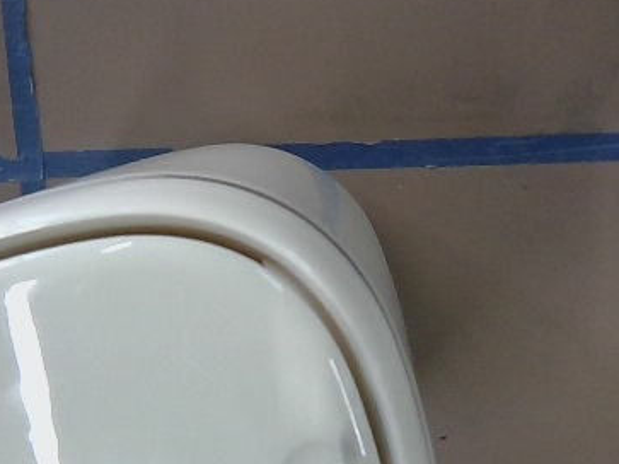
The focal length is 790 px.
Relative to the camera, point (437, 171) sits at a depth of twenty-eight centimetres.
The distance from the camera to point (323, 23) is twenty-seven centimetres.
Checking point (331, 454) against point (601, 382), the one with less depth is point (331, 454).
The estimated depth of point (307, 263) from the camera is fifteen centimetres.
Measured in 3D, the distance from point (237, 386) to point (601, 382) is nineteen centimetres.
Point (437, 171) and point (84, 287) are sixteen centimetres apart.
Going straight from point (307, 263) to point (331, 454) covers four centimetres.
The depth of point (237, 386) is fifteen centimetres.
